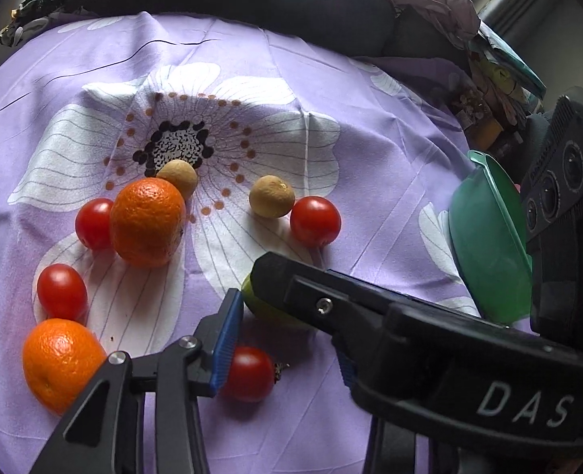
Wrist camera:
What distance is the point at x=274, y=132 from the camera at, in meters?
Its depth is about 0.162 meters.
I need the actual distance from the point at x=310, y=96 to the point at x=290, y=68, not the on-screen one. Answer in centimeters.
Approximately 6.8 centimeters.
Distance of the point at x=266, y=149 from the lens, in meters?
Depth: 0.162 meters.
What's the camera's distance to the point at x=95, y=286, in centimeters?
Maybe 9.7 centimeters.
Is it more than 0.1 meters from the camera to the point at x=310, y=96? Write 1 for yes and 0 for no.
1
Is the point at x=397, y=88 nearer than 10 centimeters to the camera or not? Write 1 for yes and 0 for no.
0
